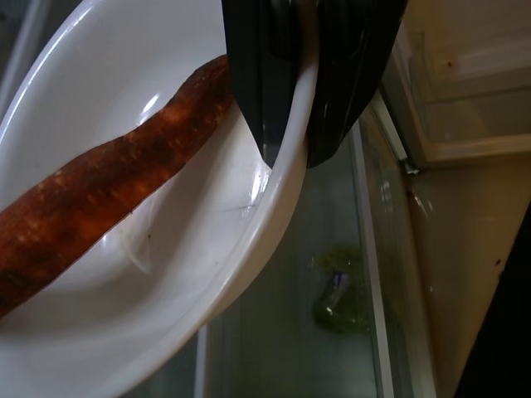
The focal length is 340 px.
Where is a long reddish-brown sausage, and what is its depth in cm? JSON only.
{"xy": [54, 223], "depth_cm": 12.7}
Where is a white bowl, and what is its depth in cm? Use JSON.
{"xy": [220, 227], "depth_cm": 13.3}
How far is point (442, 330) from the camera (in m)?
0.752
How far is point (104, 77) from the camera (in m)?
0.173
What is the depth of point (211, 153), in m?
0.144
